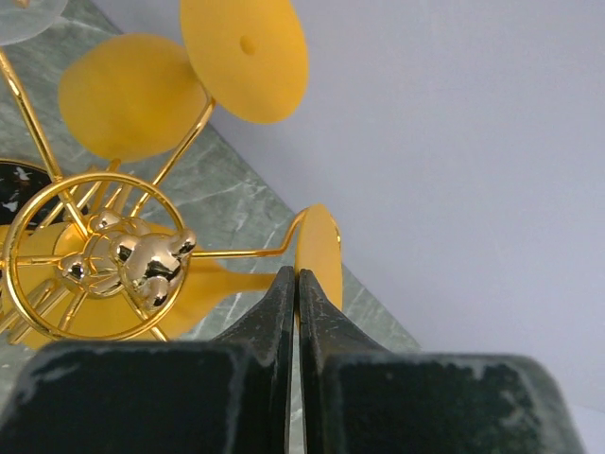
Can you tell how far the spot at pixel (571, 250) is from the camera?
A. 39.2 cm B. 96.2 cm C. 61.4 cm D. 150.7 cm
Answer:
A.
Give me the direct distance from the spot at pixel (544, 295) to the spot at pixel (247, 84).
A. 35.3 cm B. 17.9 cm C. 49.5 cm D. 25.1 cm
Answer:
C.
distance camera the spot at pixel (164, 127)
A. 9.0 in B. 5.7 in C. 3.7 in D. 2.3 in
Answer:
A.
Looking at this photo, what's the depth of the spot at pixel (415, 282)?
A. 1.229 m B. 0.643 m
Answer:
B.
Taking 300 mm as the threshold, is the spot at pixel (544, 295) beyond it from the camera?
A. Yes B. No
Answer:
A.
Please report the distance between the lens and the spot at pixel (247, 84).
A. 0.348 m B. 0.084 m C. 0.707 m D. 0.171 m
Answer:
D.
